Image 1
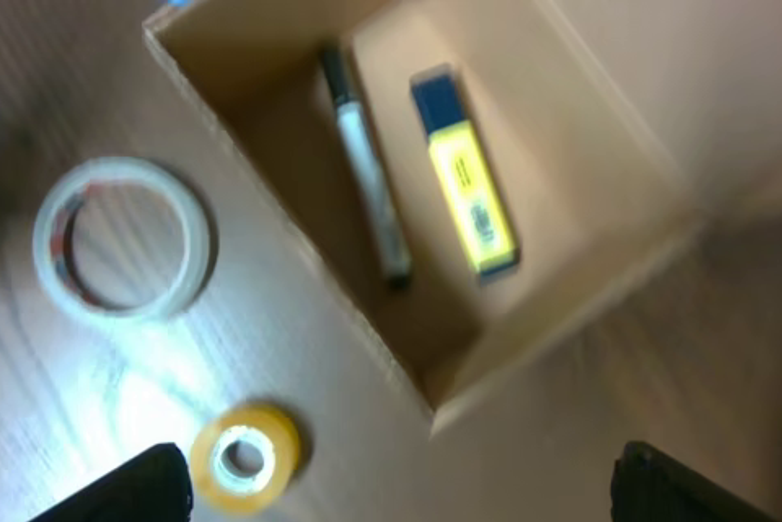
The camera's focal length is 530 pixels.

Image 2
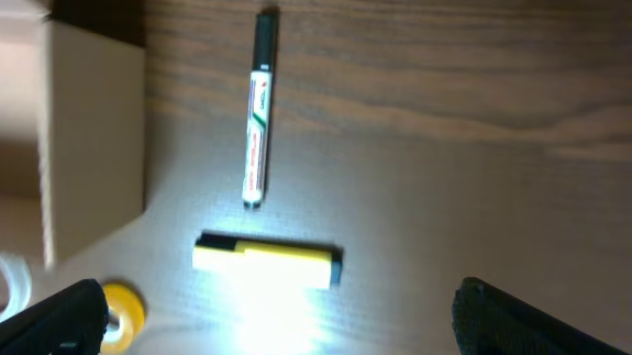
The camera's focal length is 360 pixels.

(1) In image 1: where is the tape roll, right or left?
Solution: left
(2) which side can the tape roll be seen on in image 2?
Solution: left
